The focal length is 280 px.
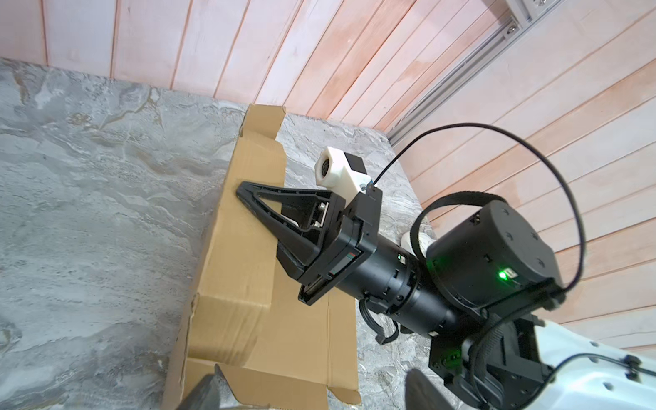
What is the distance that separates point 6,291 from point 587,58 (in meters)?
0.941

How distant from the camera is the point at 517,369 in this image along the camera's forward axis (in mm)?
219

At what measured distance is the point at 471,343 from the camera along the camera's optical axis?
0.733 feet

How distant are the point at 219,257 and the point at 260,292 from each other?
0.035 meters

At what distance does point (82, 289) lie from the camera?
251 millimetres

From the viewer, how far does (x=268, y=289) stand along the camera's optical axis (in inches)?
7.38

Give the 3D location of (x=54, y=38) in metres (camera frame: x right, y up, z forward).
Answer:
(-0.319, 0.181, 0.322)

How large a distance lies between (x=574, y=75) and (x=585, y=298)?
0.435 metres

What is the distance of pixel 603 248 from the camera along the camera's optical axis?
60.1cm

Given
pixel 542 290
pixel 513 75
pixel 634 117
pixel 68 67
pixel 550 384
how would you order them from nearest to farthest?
pixel 542 290 < pixel 550 384 < pixel 68 67 < pixel 634 117 < pixel 513 75

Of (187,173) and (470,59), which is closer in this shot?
(187,173)

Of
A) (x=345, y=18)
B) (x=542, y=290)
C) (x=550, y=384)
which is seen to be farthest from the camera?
(x=345, y=18)

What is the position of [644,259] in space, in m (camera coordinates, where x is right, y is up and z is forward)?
(0.603, -0.100, 0.566)

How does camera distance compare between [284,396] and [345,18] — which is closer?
[284,396]

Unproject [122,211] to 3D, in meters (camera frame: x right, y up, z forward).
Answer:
(-0.235, -0.007, 0.306)

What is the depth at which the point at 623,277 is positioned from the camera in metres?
0.585

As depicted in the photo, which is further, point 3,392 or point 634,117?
point 634,117

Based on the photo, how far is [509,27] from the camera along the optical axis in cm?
67.2

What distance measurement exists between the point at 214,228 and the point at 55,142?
0.256 meters

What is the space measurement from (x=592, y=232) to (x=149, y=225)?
812 millimetres

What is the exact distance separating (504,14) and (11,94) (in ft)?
2.836

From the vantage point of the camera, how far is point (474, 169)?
757 millimetres

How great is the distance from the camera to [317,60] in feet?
1.746
